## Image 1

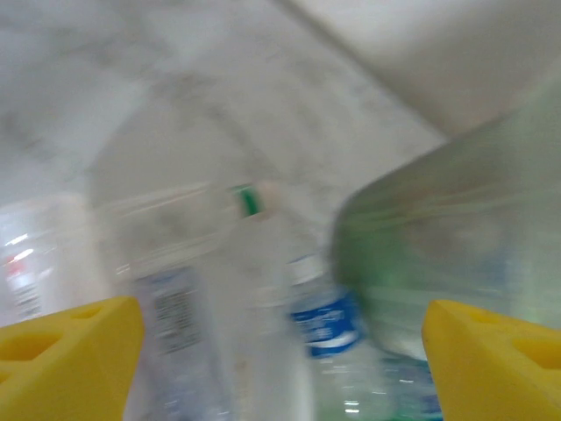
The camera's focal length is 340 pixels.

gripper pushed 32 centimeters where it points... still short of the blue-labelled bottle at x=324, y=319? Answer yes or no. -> No
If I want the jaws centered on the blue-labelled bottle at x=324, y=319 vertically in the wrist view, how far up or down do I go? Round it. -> Down 16 centimeters
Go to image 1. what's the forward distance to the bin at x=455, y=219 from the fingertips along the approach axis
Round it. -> Around 15 centimeters
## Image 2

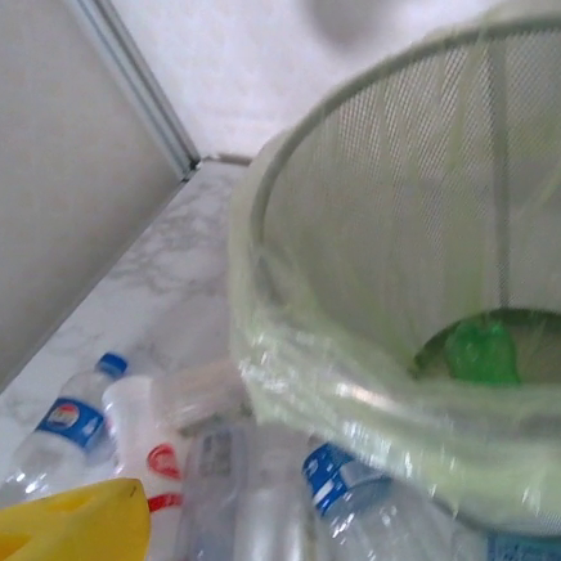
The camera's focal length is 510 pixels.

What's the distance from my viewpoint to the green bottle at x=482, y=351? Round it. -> Around 47 centimeters
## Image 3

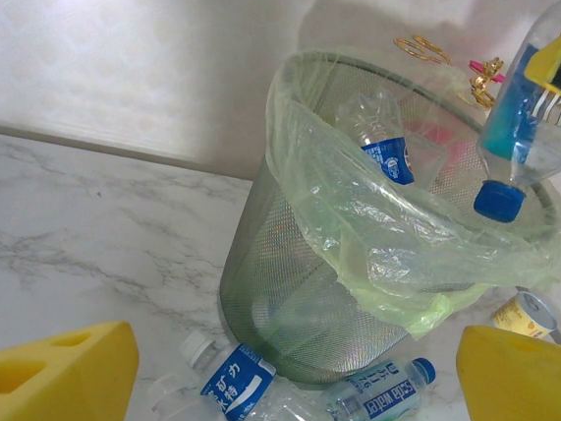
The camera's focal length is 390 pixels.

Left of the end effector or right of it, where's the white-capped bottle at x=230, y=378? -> Left
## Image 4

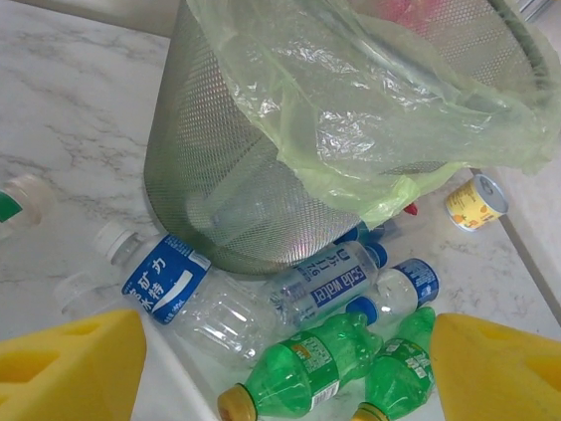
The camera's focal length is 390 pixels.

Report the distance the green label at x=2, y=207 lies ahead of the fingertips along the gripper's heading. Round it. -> Around 18 centimeters
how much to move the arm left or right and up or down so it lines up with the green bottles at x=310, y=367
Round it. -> Right 2 centimeters, then down 19 centimeters
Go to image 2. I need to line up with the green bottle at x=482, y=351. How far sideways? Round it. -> Right 11 centimeters
